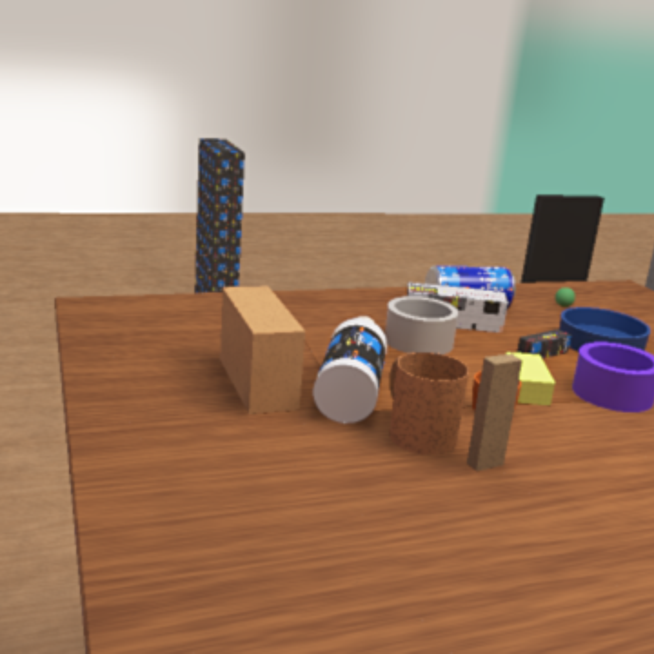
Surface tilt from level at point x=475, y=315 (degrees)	90 degrees
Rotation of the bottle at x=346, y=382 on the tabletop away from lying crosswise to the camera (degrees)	82 degrees
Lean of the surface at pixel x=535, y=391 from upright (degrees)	1 degree
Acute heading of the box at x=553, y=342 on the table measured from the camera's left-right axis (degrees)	34 degrees
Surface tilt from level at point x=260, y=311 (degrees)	0 degrees
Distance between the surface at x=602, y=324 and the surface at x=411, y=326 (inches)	13 in
